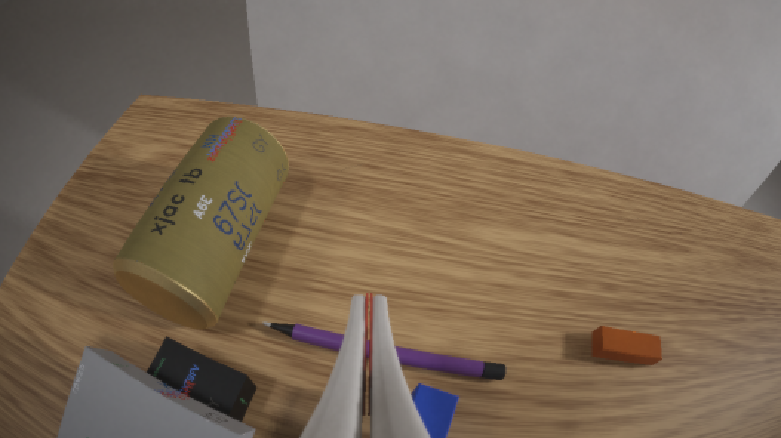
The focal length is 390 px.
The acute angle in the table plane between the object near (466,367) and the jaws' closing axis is 11°.
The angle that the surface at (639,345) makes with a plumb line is 90°.
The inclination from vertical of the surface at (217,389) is 90°.
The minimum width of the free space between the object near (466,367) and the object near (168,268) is 24 millimeters.
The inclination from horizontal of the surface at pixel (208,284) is 64°.
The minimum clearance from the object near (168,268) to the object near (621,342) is 224 millimeters.
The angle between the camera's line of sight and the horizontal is 52°.
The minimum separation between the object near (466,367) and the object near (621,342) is 66 millimeters.
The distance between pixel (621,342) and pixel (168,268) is 267 millimeters.
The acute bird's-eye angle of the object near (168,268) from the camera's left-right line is 79°.
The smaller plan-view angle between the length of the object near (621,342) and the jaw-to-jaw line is 14°.
